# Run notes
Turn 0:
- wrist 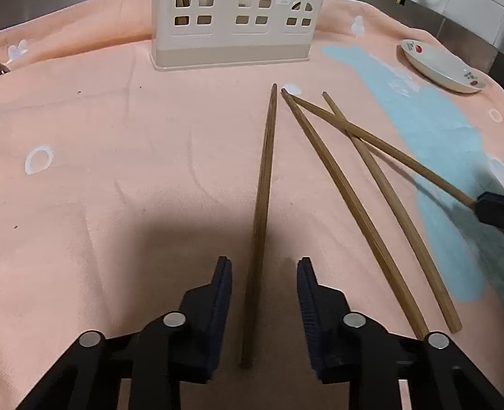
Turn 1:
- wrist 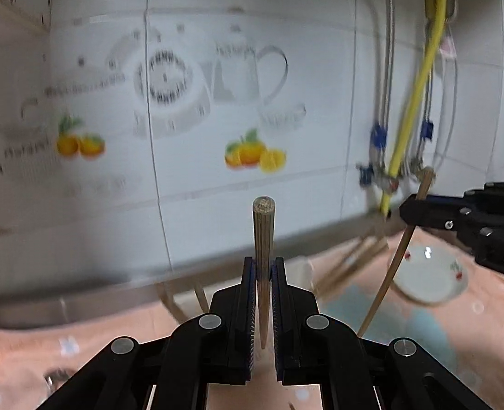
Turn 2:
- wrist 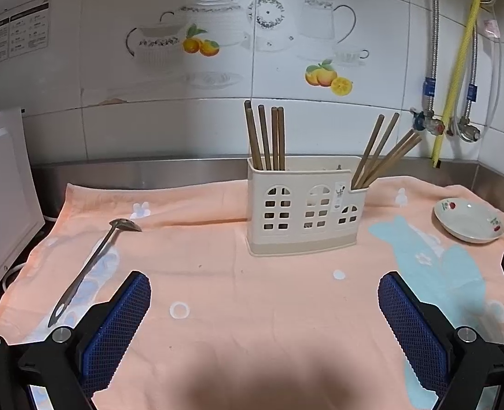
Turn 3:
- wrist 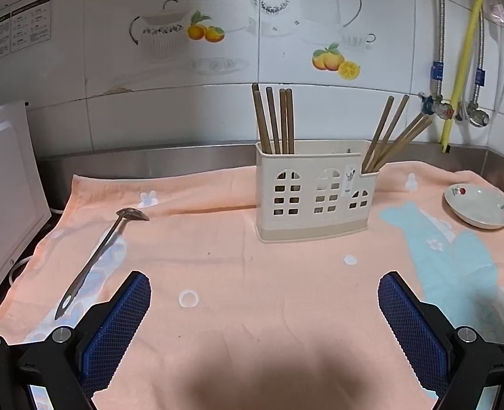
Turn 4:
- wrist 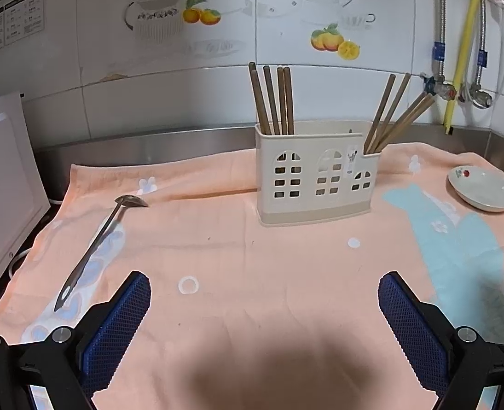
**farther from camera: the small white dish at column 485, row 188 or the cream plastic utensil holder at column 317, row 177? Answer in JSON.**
{"estimate": "small white dish"}

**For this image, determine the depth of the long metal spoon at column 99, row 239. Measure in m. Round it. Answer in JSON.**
{"estimate_m": 0.37}

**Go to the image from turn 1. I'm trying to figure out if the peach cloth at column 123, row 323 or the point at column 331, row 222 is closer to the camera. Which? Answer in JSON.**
{"estimate": "peach cloth at column 123, row 323"}

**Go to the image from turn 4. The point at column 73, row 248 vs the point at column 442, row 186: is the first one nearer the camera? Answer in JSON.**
{"estimate": true}

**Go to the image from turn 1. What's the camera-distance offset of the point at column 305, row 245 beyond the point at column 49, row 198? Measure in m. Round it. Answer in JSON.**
{"estimate_m": 0.19}

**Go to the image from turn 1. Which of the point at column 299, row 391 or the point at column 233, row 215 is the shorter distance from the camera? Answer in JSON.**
{"estimate": "point at column 299, row 391"}

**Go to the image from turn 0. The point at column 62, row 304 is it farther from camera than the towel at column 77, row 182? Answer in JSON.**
{"estimate": false}

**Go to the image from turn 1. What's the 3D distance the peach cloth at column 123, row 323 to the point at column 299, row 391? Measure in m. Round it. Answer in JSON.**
{"estimate_m": 0.28}

